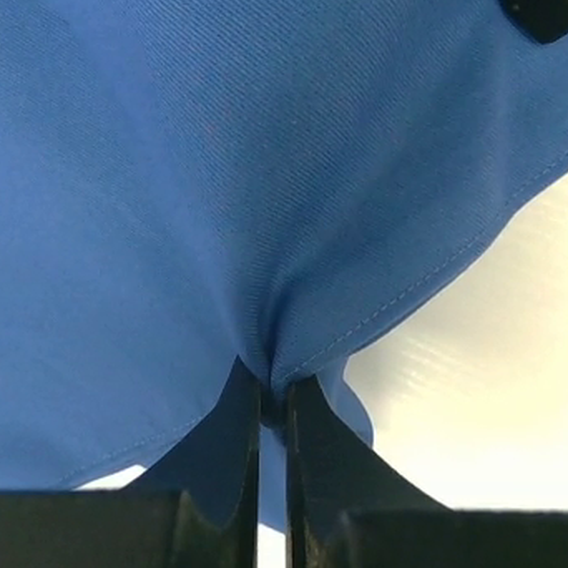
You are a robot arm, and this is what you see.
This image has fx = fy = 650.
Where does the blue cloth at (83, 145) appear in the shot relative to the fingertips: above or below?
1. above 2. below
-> 1
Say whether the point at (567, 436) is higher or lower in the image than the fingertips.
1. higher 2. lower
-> 2
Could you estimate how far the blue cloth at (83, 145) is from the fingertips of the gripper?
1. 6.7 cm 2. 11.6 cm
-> 1
